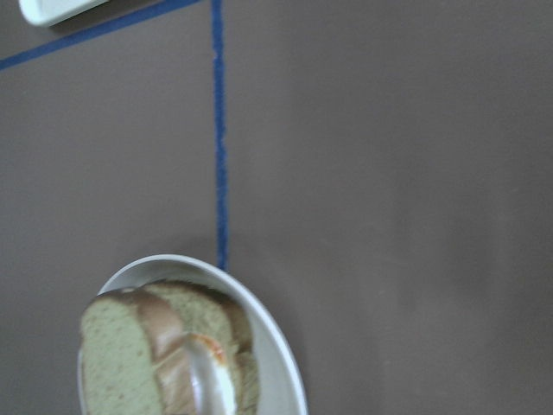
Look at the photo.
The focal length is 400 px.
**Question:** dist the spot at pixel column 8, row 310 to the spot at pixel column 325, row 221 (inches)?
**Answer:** 14.6 inches

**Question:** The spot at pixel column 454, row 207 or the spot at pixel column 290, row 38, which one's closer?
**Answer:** the spot at pixel column 454, row 207

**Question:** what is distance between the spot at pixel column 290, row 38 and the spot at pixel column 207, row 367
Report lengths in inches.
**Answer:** 8.4 inches

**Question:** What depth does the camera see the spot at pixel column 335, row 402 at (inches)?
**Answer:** 9.9 inches

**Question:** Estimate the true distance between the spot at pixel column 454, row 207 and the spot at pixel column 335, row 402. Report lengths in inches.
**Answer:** 5.6 inches

